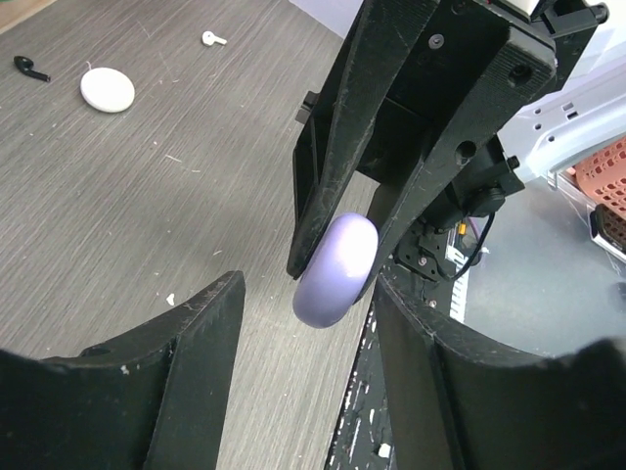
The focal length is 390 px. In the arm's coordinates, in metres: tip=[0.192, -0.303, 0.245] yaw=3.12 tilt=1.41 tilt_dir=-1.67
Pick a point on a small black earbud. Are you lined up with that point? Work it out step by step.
Small black earbud: pixel (24, 64)
Where the gripper would land if lowered vertically: (307, 280)
Offset right in the picture ≈ -0.215 m
Offset up in the picture ≈ 0.267 m
Picture right, in the arm's axes = (cos(yaw), sin(yaw)) = (cos(3.12), sin(3.12)) = (-1.000, 0.022)
Picture up, in the arm's axes = (-sin(yaw), cos(yaw)) = (-0.022, -1.000)
Move = offset right * picture right + offset up * picture up = -0.215 * (-1.000, 0.022) + 0.267 * (-0.022, -1.000) = (0.209, -0.272) m
Goal = tip + move = (0.192, -0.303) + (0.209, -0.272) = (0.401, -0.575) m
Length of the move = sqrt(0.209^2 + (-0.272)^2) = 0.343 m
Lined up (within 0.02 m)? 0.343 >= 0.02, so no
